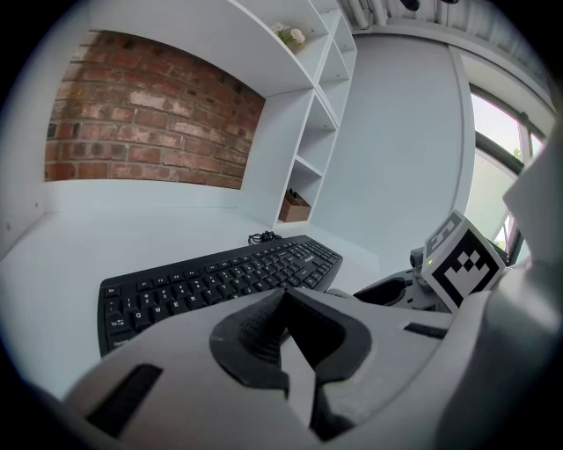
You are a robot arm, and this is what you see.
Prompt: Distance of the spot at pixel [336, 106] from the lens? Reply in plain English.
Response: The spot at pixel [336, 106] appears at a camera distance of 51.9 cm.

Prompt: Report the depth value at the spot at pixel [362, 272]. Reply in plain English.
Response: The spot at pixel [362, 272] lies at roughly 33.4 cm from the camera.

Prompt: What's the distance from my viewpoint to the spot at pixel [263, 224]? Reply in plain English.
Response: The depth of the spot at pixel [263, 224] is 46.4 cm.

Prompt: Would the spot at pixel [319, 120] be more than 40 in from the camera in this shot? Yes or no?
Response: No

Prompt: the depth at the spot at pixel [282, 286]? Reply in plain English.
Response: The spot at pixel [282, 286] lies at roughly 17.9 cm from the camera.

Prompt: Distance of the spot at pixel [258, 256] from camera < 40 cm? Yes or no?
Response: Yes

